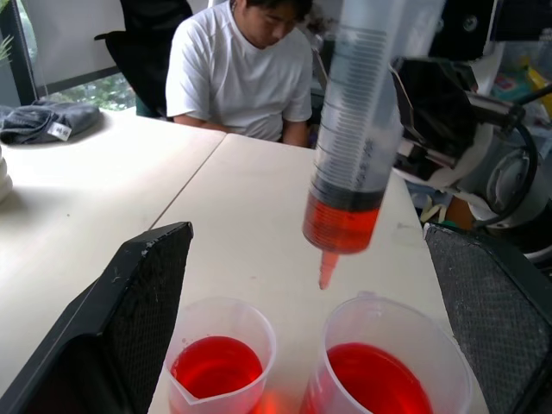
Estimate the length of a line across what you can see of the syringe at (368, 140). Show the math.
Physical span ≈ 3.7 cm
Endpoints: (320, 128), (397, 148)
Span in pixels = √((397 − 320)² + (148 − 128)²) = 80 px
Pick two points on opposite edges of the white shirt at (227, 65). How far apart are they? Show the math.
Physical span ≈ 44.4 cm
Endpoints: (170, 52), (310, 86)
Span in pixels = √((310 − 170)² + (86 − 52)²) = 144 px
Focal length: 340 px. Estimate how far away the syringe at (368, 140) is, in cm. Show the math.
Depth = focal length × physical span ÷ span in pixels = 340 × 3.7 ÷ 80 = 15.7 cm
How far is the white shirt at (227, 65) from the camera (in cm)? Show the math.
Depth = focal length × physical span ÷ span in pixels = 340 × 44.4 ÷ 144 = 104.8 cm
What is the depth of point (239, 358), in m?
0.259
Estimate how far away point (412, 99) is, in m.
0.151
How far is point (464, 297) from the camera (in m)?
0.080
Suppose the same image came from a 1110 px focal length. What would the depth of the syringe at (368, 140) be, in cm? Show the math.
Depth = focal length × physical span ÷ span in pixels = 1110 × 3.7 ÷ 80 = 51.3 cm
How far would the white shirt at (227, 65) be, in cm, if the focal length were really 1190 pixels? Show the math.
Depth = focal length × physical span ÷ span in pixels = 1190 × 44.4 ÷ 144 = 366.9 cm
